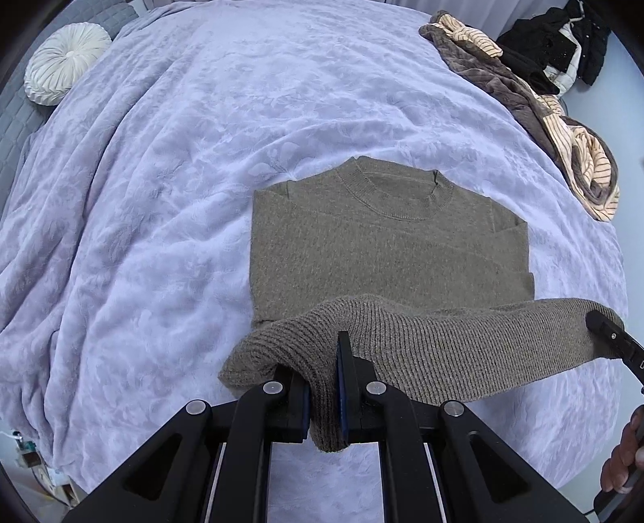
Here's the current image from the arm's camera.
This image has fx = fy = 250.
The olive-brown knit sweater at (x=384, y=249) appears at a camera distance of 307 millimetres.
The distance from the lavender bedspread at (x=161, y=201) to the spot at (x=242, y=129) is 175 millimetres.
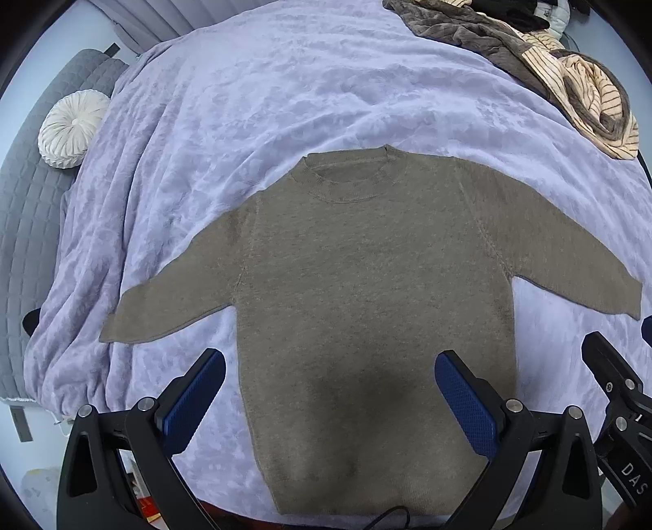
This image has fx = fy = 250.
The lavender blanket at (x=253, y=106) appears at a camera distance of 441 millimetres.
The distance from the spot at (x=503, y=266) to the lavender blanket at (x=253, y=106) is 565 millimetres.
